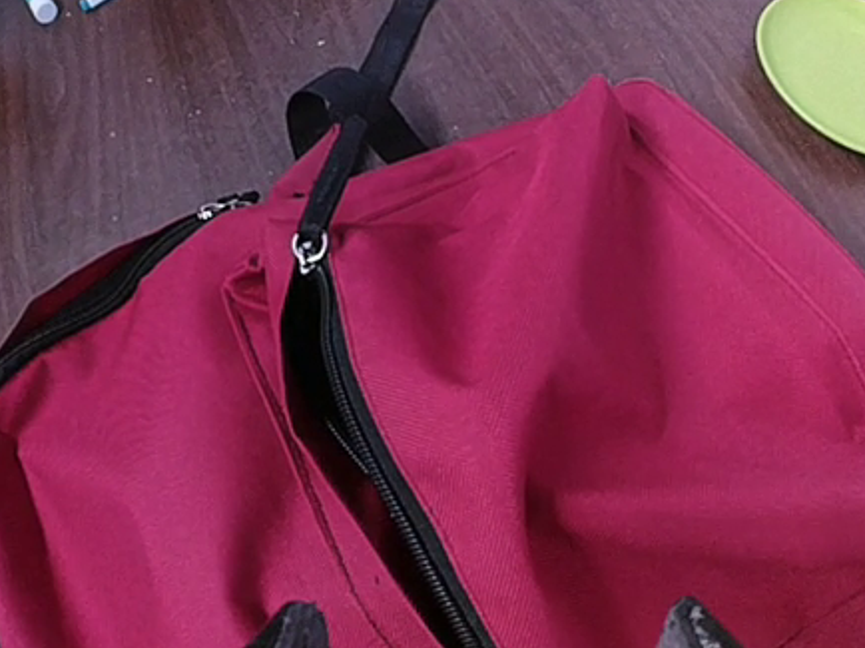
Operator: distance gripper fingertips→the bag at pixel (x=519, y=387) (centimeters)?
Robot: Approx. 7.6 centimeters
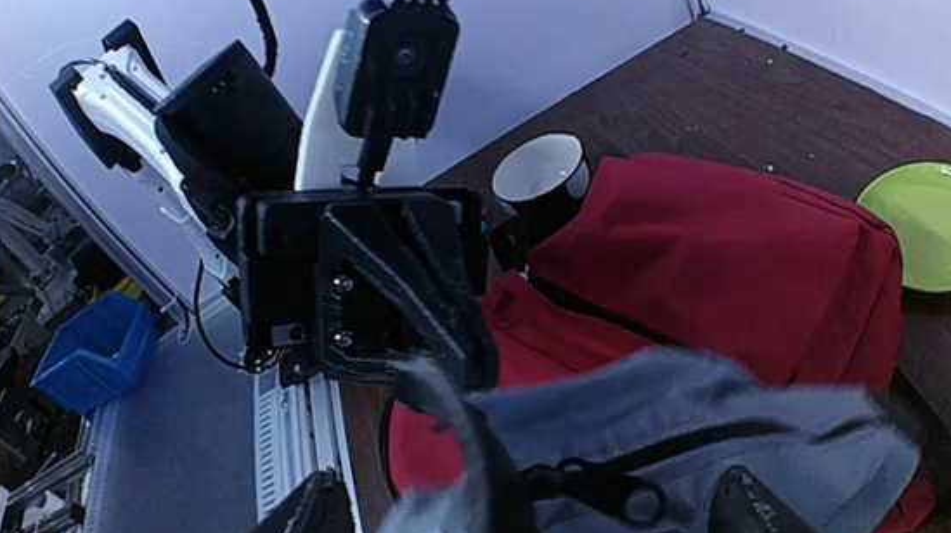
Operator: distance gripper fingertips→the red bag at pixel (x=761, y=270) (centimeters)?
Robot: Approx. 31.0 centimeters
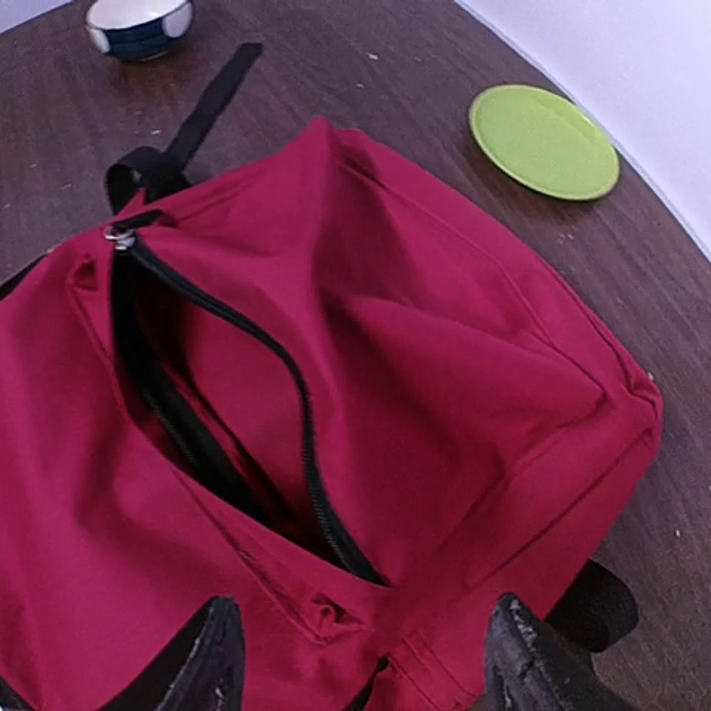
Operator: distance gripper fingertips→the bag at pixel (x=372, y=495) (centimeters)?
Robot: Approx. 8.3 centimeters
